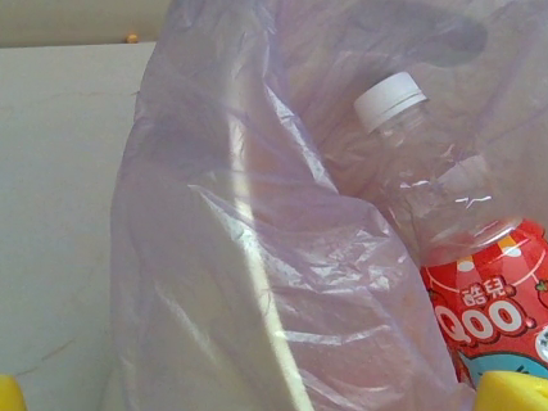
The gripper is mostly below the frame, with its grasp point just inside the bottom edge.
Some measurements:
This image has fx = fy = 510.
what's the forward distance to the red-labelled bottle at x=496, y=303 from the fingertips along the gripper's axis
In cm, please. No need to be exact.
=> Moving straight along its axis, the tool tip reaches the level of the red-labelled bottle at x=496, y=303 after 10 cm.
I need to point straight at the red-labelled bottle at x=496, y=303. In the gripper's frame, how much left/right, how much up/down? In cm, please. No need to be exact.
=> Aligning the claw with the red-labelled bottle at x=496, y=303 in the gripper frame takes 10 cm to the right and 5 cm down.
